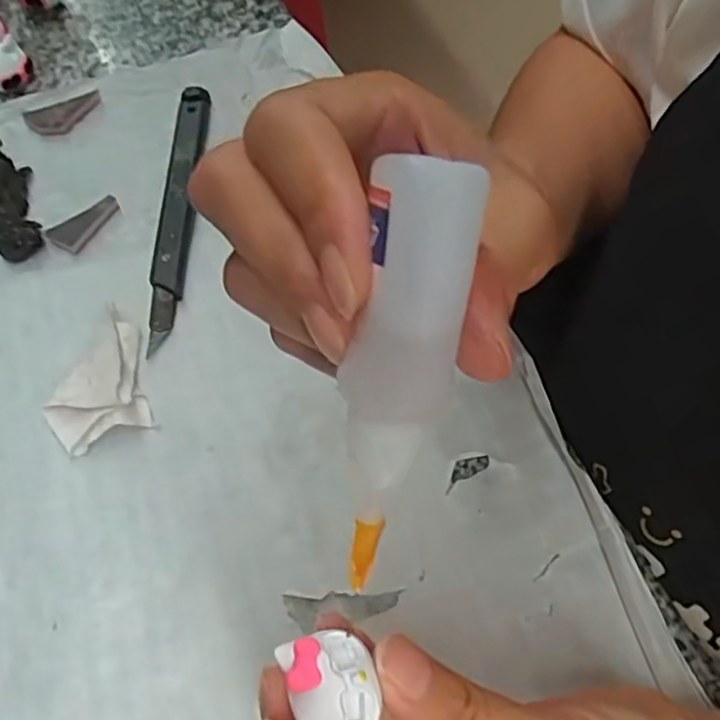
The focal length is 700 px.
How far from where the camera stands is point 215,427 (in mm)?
282

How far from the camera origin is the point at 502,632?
24.9 centimetres

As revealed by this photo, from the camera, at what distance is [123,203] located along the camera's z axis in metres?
0.334

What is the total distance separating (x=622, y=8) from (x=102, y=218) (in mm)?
241

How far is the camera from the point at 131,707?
23.6cm

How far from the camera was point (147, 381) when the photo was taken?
29.1 cm

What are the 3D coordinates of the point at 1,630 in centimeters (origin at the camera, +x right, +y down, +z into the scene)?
(-12.9, 9.7, 24.8)

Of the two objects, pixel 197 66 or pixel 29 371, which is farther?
pixel 197 66

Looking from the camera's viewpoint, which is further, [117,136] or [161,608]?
[117,136]

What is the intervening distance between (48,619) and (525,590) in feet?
0.568

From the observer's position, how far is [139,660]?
243mm

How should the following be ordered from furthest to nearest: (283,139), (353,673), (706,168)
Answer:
(706,168) → (353,673) → (283,139)

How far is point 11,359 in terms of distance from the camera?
0.976 ft

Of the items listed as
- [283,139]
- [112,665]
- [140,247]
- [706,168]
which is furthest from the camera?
[140,247]

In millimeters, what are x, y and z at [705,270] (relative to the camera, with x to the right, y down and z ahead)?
(107, -28, 221)

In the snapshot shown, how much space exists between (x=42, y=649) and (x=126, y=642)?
0.030m

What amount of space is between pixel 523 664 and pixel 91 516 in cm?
16.8

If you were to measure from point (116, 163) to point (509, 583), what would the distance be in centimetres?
26.7

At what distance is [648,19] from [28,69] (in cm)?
29.8

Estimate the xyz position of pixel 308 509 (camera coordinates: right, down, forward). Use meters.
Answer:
(-0.020, 0.057, 0.268)

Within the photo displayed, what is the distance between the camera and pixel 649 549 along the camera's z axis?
0.269m

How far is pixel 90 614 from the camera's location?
0.824 feet

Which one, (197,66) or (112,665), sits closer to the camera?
(112,665)
